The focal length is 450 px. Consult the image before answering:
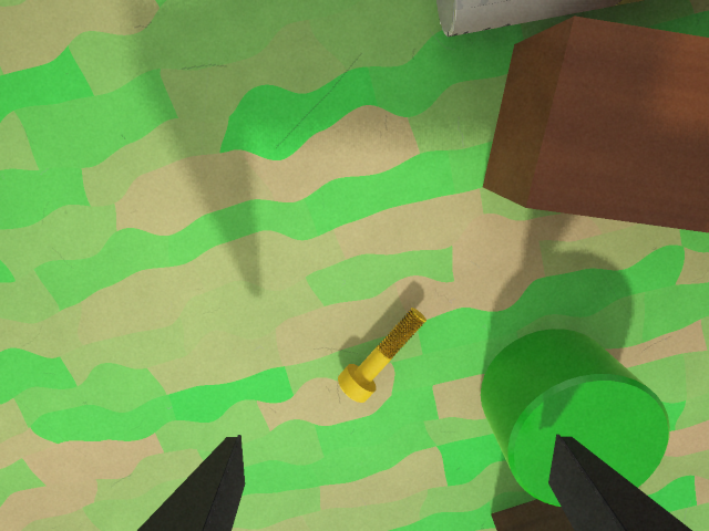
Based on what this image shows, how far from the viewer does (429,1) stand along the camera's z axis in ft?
0.367

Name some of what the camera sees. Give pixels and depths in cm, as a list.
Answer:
- block (606, 125): 9.1 cm
- cylinder (573, 403): 11.5 cm
- bolt (362, 375): 13.4 cm

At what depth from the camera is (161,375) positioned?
143 millimetres

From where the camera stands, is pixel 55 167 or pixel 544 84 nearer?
pixel 544 84

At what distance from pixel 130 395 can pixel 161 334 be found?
0.025 meters

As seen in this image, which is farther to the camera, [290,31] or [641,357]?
[641,357]

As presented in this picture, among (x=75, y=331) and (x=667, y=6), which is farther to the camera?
(x=75, y=331)

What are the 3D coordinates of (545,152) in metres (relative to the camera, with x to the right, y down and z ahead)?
(0.039, -0.023, 0.092)

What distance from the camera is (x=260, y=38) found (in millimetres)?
114

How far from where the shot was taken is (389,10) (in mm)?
112

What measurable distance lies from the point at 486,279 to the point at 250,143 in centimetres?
7.9

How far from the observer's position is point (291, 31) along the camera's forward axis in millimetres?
114

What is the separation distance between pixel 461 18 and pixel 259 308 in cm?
9.3

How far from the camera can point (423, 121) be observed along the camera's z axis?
121 mm

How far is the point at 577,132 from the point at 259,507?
0.154 metres

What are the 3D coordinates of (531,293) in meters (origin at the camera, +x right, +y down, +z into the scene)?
(0.054, 0.009, 0.136)

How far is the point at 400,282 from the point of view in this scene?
0.134 meters

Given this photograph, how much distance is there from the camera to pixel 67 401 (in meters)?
0.145
